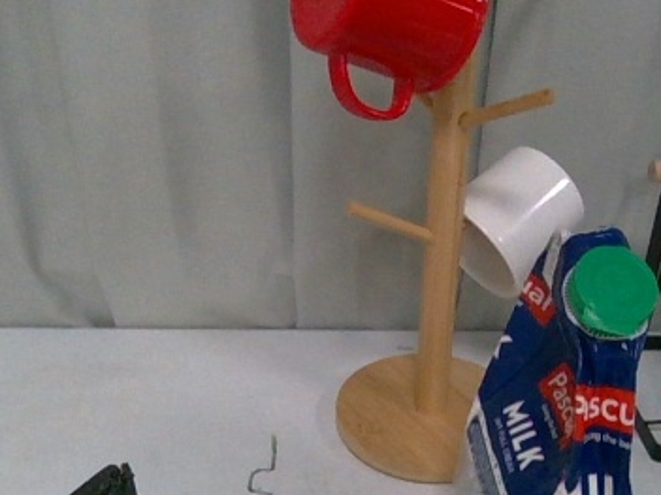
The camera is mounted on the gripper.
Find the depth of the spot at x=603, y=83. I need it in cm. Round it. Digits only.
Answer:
48
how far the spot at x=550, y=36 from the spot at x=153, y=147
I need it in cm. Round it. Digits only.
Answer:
26
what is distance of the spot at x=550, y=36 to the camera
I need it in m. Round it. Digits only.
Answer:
0.46
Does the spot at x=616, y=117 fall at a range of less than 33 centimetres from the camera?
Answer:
no
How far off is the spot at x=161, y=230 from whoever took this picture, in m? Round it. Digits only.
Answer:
0.54
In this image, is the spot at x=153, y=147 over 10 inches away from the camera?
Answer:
yes
